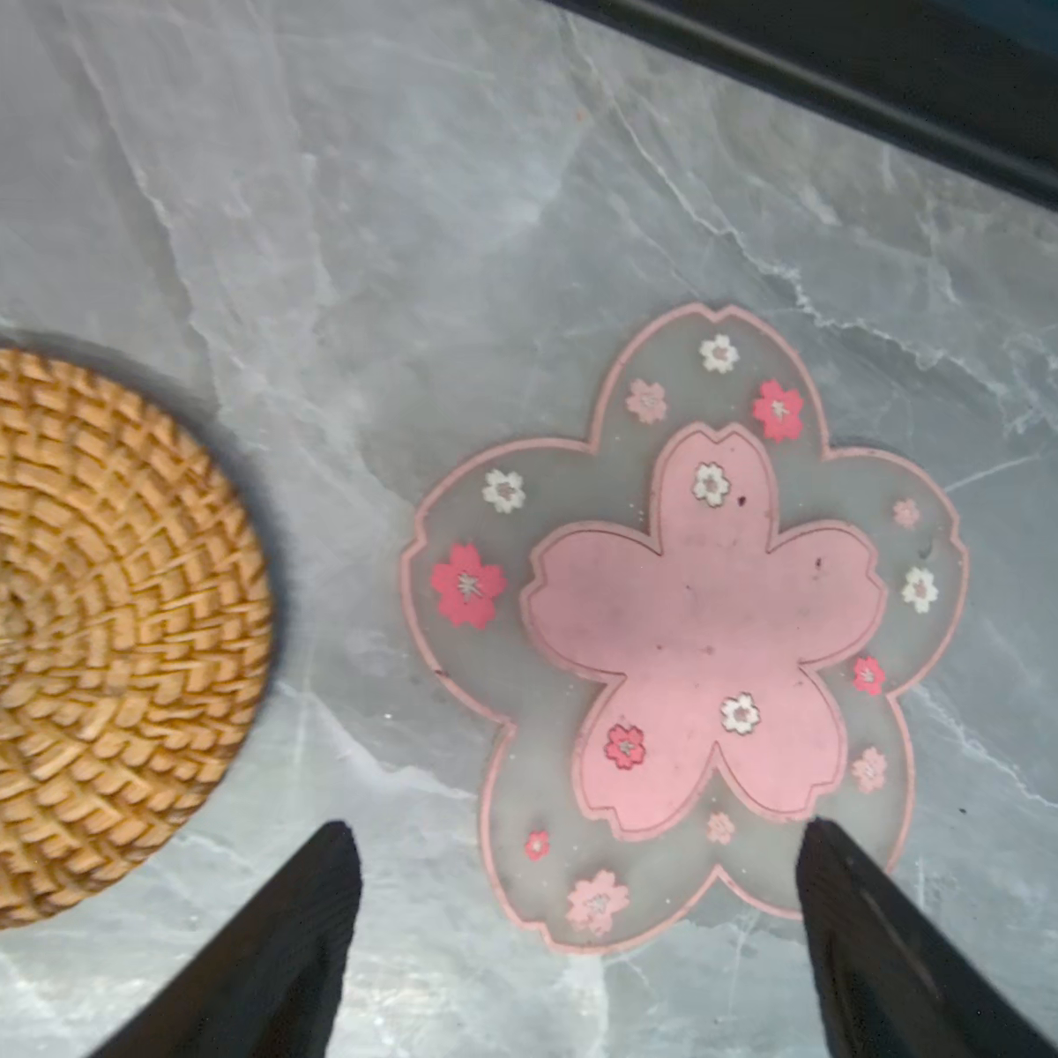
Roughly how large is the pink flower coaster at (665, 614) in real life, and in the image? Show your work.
Physical size ~ 14.7 cm
Edges: (616, 360), (791, 916)
Size in the image = sqrt((791 - 616)**2 + (916 - 360)**2) = 583 px
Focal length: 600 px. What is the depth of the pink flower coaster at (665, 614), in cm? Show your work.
Distance = focal length * physical size / size in the image = 600 * 14.7 / 583 = 15.1 cm
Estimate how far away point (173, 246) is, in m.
0.13
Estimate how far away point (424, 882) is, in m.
0.14
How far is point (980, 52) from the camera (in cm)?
14.2
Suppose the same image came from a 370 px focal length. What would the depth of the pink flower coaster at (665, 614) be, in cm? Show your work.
Distance = focal length * physical size / size in the image = 370 * 14.7 / 583 = 9.3 cm
